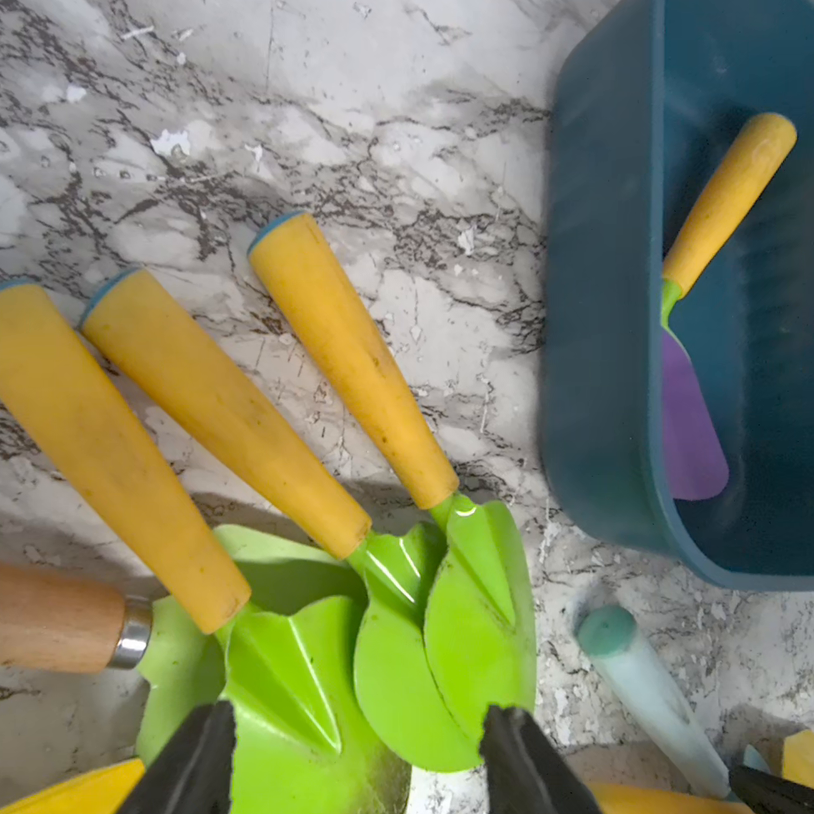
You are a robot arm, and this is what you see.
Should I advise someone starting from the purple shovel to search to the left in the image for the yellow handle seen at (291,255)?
Yes
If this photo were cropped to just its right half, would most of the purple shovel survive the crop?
Yes
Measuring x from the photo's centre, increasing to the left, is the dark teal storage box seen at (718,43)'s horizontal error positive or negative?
Negative
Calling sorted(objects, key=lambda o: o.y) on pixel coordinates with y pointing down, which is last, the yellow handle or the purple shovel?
The purple shovel
